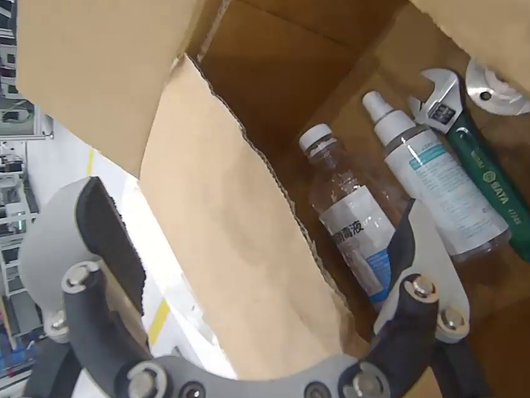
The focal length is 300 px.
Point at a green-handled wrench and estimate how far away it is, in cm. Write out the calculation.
Location: (442, 112)
Endpoints: (422, 72), (527, 261)
Size in the image = √((527 - 422)² + (261 - 72)²) = 216 px
Real size ≈ 15.5 cm
Depth = focal length · real size / size in the image = 300 · 15.5 / 216 = 21.5 cm
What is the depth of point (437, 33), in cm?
21.5
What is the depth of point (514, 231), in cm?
19.7
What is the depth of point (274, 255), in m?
0.134
